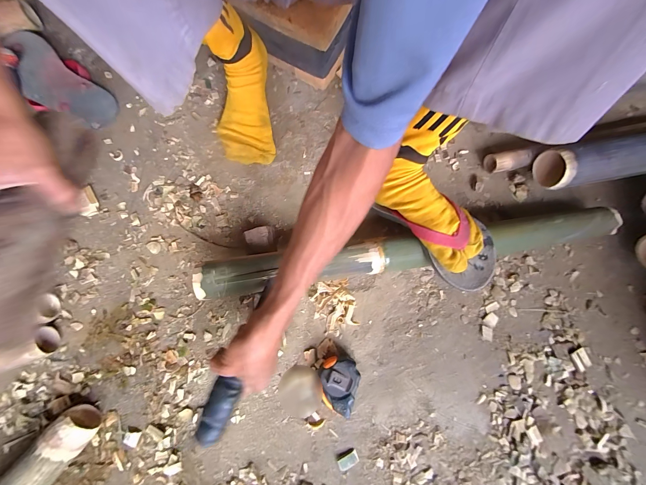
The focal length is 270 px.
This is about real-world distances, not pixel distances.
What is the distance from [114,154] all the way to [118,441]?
0.433 metres

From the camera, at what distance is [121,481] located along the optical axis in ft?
1.202

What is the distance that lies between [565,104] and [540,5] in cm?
8.8

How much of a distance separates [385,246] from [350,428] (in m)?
0.263

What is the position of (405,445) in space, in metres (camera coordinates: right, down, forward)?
(0.115, 0.285, 0.384)

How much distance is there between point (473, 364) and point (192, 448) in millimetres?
422

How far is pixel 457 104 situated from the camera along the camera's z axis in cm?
28.8

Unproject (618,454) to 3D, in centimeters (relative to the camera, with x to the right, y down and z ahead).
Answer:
(40.5, 29.0, 37.5)

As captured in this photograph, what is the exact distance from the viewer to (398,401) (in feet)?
1.314

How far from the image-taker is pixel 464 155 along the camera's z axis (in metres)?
0.495

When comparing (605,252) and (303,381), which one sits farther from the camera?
(605,252)

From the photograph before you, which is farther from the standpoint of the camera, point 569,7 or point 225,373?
point 225,373

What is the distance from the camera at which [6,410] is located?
1.233ft

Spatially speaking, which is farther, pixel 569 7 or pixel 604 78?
pixel 604 78

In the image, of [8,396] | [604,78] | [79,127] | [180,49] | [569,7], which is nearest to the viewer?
[569,7]

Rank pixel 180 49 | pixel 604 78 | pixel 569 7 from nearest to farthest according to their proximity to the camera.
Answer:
pixel 569 7 → pixel 604 78 → pixel 180 49

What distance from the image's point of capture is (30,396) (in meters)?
0.380

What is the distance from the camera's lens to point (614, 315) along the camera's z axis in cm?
42.0

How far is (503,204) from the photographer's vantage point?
18.69 inches

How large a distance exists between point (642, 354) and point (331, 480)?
48.9 cm

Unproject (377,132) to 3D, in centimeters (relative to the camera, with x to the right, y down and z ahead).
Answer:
(4.3, -8.7, 21.7)

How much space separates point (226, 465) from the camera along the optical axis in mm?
376

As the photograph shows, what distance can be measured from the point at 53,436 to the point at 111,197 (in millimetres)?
330
